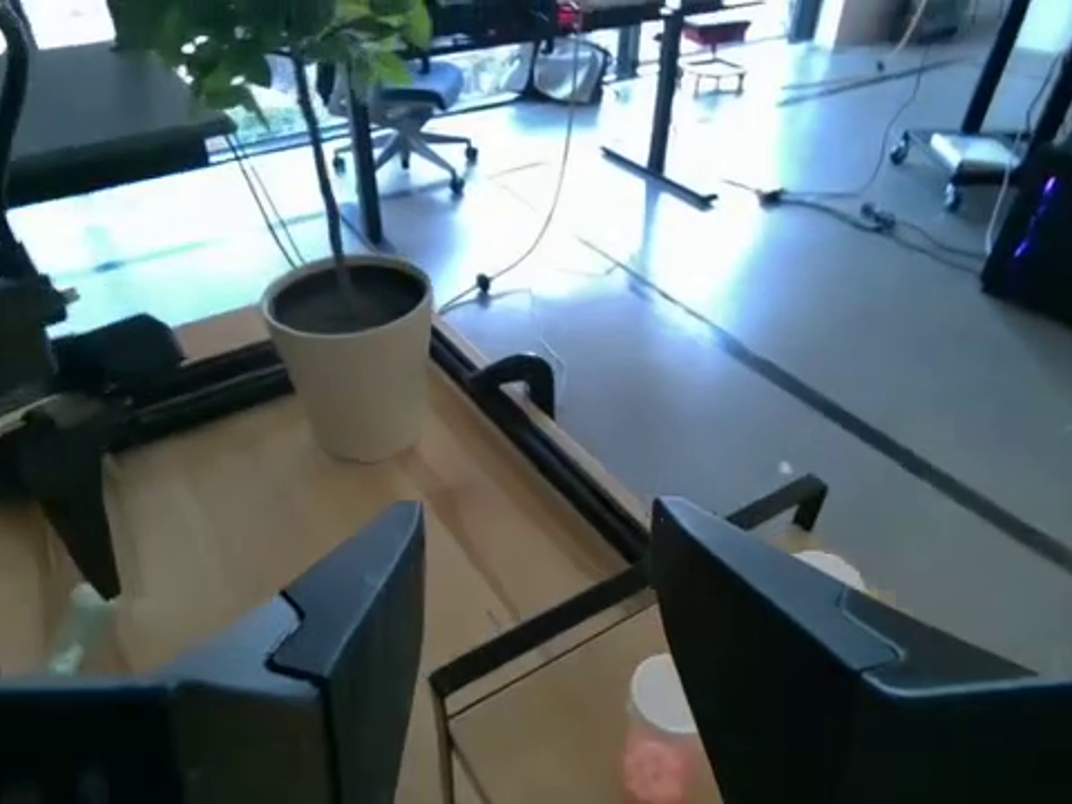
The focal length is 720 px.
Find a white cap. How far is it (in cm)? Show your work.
Pixel: (657, 693)
Edge pixels: (645, 661), (669, 733)
Span in pixels = sqrt((669 - 645)^2 + (733 - 661)^2) = 76 px
True span ≈ 2.2 cm
Depth = focal length * true span / span in pixels = 720 * 2.2 / 76 = 20.8 cm
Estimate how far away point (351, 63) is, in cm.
47.6
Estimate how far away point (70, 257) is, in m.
3.02
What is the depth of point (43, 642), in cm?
48.7
